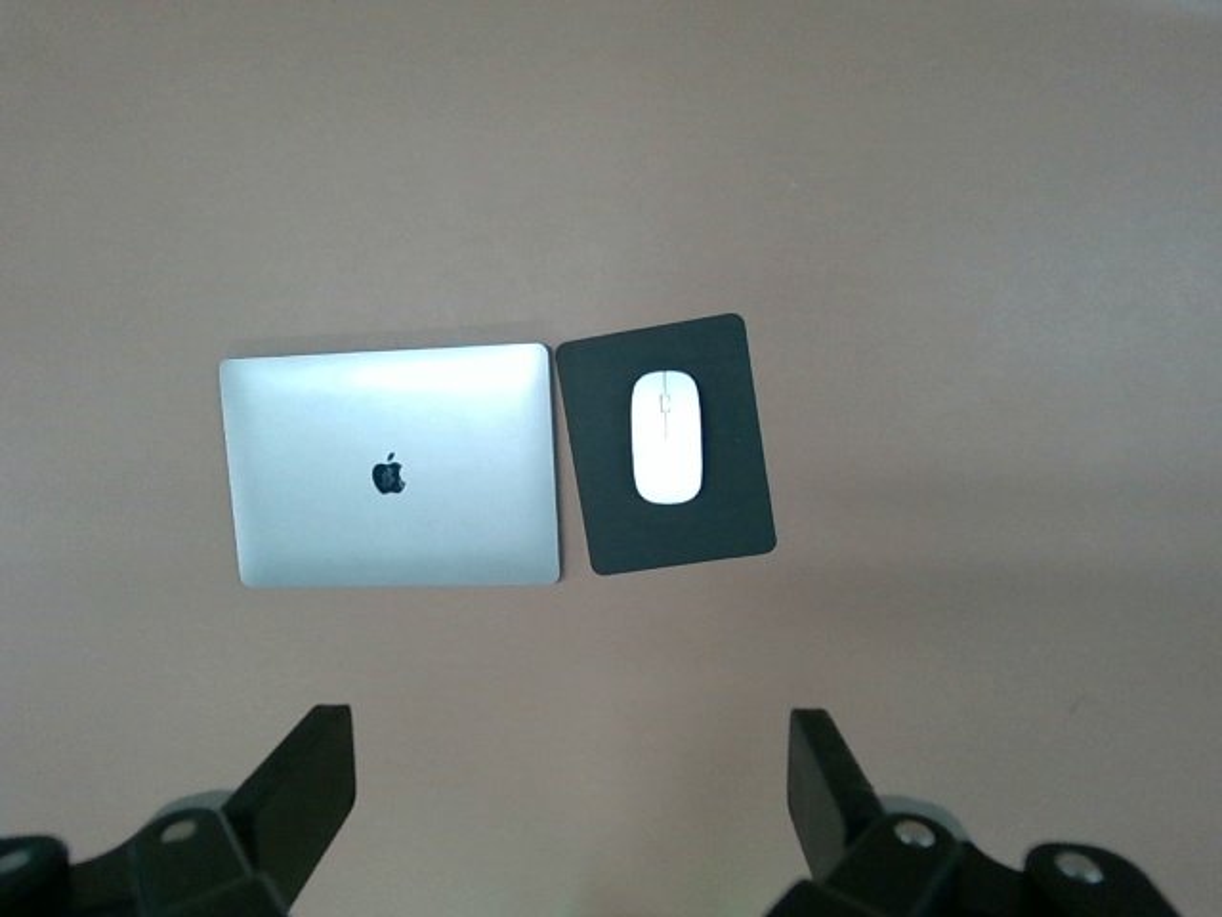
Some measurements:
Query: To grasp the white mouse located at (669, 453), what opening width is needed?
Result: About 5.7 cm.
